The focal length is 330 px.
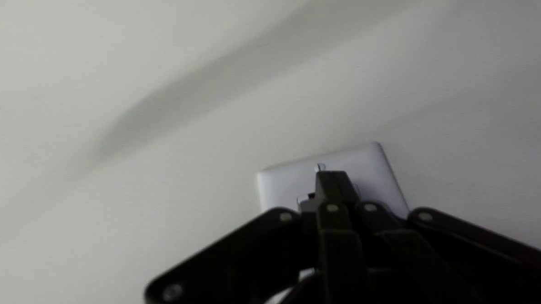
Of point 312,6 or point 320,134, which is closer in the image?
point 320,134

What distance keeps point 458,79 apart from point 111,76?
0.272 meters

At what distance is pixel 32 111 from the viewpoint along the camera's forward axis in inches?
11.60

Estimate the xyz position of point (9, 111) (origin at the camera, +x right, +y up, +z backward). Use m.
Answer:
(-0.237, 0.036, -0.303)

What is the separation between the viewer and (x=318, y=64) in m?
0.244

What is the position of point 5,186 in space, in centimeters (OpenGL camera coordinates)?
(-19.9, -2.6, -25.0)

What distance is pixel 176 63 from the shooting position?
0.283m

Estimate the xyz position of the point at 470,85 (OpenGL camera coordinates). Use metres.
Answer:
(0.124, 0.041, -0.208)

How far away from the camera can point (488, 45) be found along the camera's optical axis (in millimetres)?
221

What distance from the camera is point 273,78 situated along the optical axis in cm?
24.7

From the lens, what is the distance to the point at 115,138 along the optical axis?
25.0 centimetres

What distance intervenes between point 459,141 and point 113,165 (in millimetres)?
224

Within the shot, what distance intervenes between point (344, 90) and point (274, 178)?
7.9 centimetres

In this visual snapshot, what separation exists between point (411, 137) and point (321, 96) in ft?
0.211

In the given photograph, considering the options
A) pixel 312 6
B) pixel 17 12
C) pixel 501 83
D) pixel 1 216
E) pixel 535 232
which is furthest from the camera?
pixel 17 12

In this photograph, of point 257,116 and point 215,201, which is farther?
point 257,116

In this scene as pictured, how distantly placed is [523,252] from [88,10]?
1.472 feet

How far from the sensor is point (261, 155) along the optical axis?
0.214 meters

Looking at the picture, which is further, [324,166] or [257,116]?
[257,116]

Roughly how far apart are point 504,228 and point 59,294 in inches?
9.83

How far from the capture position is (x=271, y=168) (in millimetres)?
206

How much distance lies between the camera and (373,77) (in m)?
0.226

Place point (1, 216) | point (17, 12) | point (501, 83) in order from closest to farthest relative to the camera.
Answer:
1. point (501, 83)
2. point (1, 216)
3. point (17, 12)
